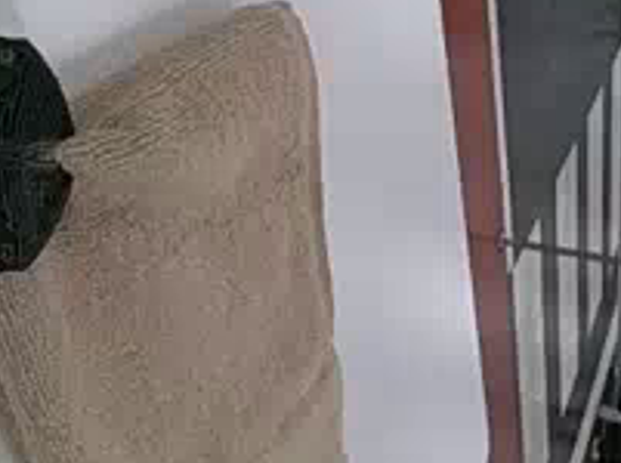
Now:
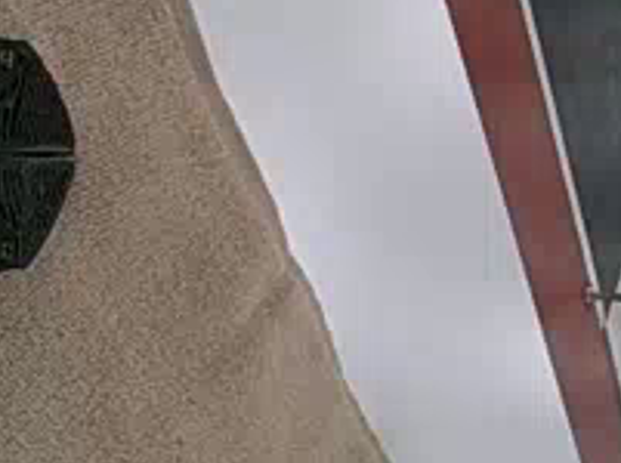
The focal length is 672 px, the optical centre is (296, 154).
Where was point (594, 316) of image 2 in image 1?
[504, 261]
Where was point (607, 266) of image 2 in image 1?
[523, 216]
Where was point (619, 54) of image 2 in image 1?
[567, 17]
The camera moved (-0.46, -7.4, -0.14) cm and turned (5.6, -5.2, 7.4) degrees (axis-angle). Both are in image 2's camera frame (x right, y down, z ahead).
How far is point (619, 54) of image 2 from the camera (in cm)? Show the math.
In image 1: (567, 17)
Lens distortion: small
With the camera's turn undone = (567, 17) rotated by (-5.6, 5.2, -7.4) degrees = (619, 42)
Shift in y = 42 - 54 = -12 px
Pixels from centre = 42 - 154 = -112 px
Depth = (focal length × move down - pixels from centre × move ahead) / shift = (672 × (-7.4) - (-112) × (-0.14)) / (-12) = (-4972.8 - 15.68) / (-12) = -4988.48 / (-12) = 415.7 cm
